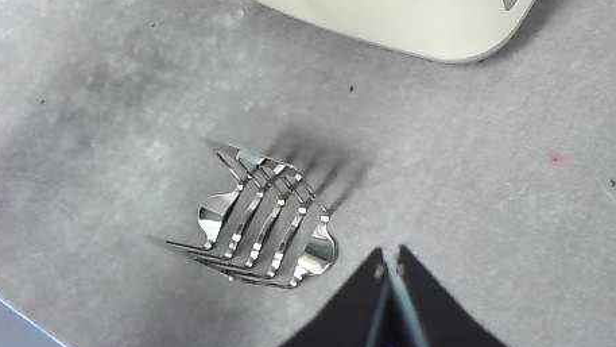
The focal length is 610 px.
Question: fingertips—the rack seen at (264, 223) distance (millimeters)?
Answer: 315

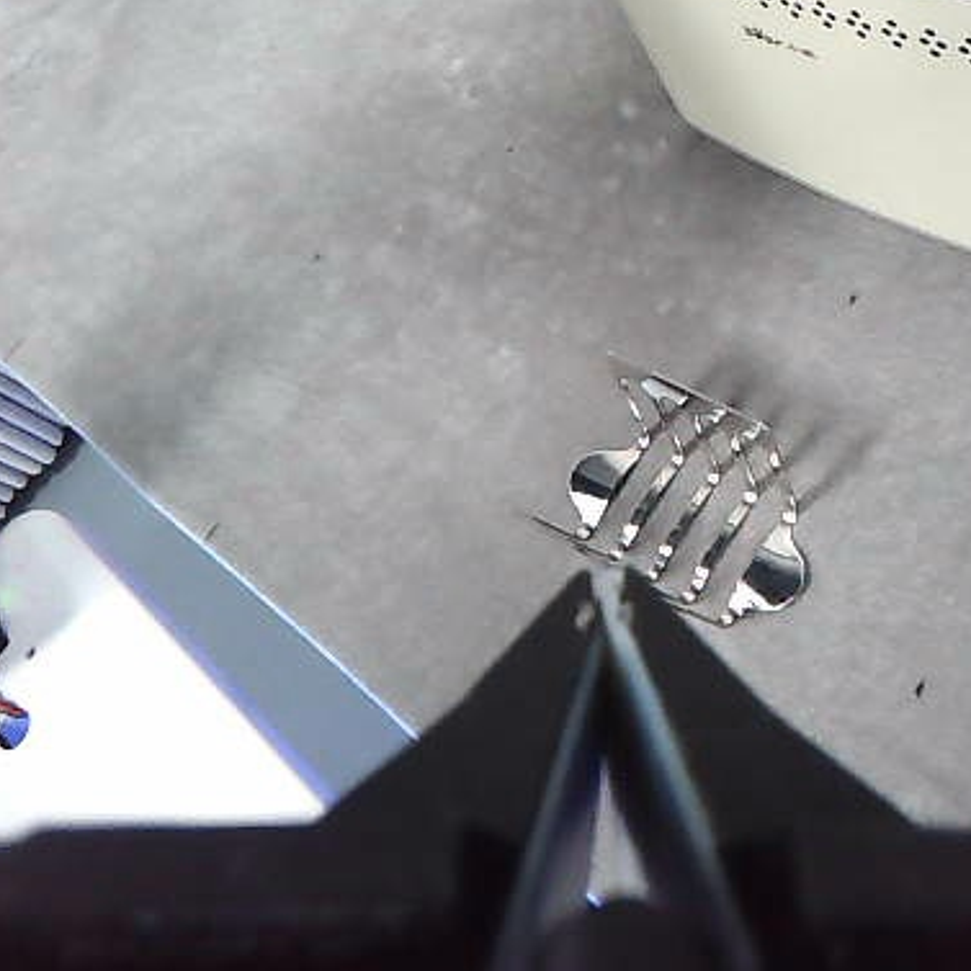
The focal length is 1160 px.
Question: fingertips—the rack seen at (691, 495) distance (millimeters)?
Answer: 357

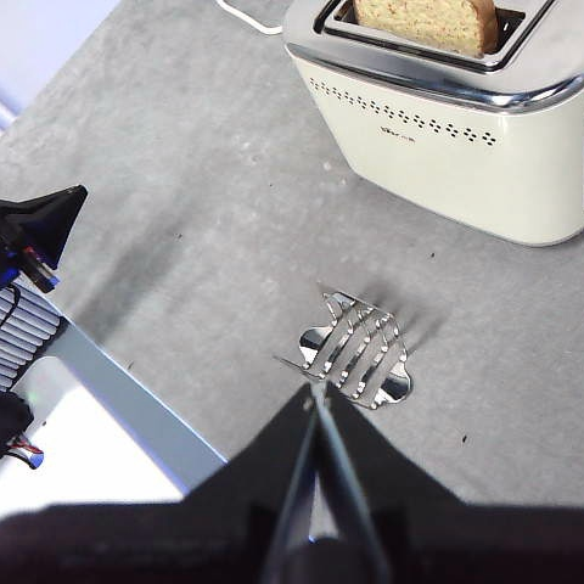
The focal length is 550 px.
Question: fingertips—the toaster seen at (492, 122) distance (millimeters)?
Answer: 263

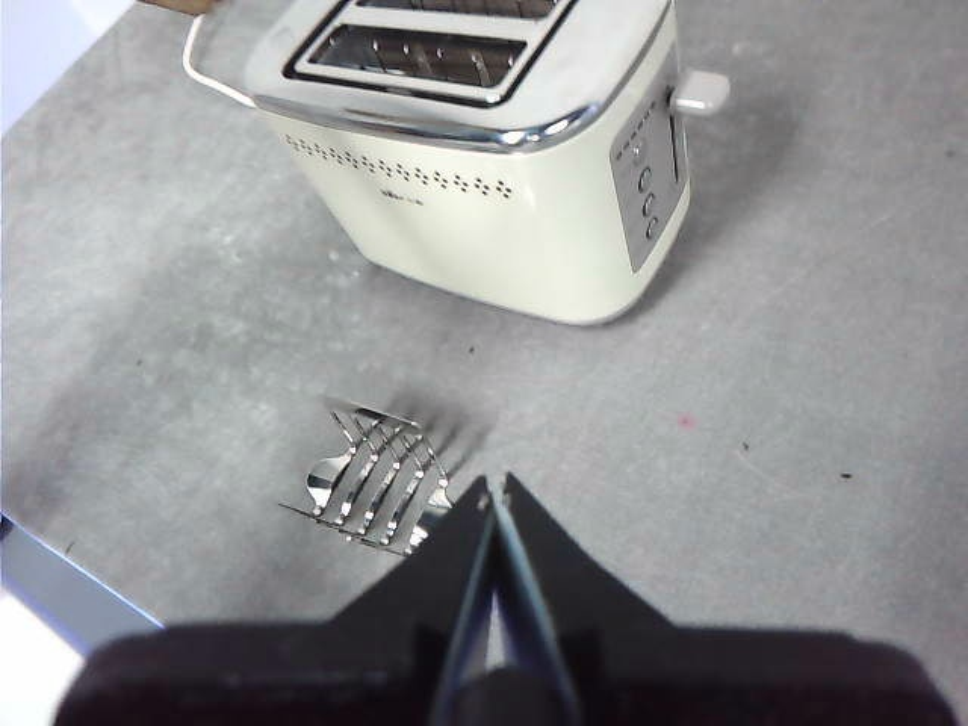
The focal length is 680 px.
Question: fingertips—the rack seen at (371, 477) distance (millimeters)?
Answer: 346

